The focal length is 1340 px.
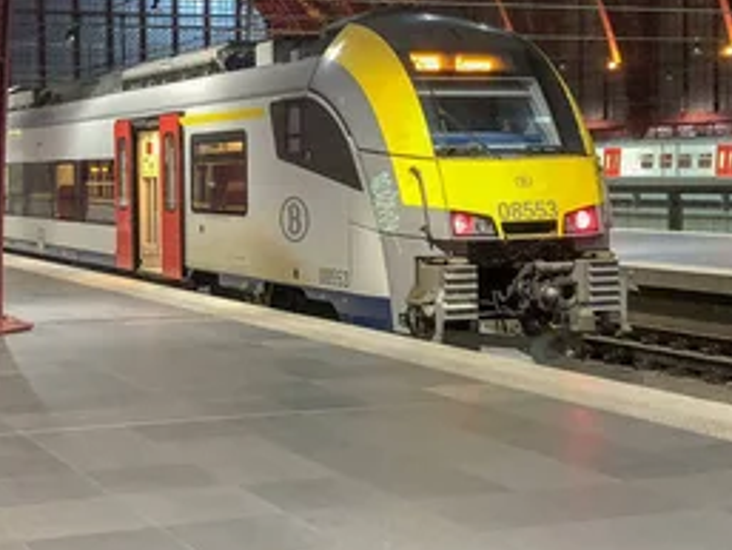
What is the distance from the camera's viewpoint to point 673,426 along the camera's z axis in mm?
7608

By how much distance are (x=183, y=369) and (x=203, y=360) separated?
41cm

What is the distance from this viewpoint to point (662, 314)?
17228mm

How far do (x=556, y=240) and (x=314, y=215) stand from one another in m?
2.33

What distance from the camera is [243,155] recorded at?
48.0 feet

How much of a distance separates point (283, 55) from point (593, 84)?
3174 centimetres

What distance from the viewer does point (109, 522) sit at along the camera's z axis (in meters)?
5.49

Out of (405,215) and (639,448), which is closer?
(639,448)

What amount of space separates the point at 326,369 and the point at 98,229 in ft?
36.3

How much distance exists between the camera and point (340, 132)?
1265cm

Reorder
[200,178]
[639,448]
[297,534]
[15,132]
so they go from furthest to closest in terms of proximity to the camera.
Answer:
[15,132] > [200,178] > [639,448] > [297,534]

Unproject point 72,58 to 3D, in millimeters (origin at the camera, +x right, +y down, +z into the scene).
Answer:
(-12022, -8889, 54001)

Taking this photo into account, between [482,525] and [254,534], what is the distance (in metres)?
0.92

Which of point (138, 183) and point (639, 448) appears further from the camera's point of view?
point (138, 183)

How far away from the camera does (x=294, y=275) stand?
1375 cm

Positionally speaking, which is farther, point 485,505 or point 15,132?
point 15,132

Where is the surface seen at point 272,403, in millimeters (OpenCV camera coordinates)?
(-573, 774, 8149)

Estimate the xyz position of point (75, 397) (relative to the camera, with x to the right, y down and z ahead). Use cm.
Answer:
(-182, 77, 833)

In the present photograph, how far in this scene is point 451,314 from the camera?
11.6 metres

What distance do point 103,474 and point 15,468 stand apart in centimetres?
46

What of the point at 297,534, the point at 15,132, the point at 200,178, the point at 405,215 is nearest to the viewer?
the point at 297,534

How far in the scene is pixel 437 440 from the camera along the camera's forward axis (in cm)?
714

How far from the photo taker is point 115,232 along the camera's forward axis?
18.9 m
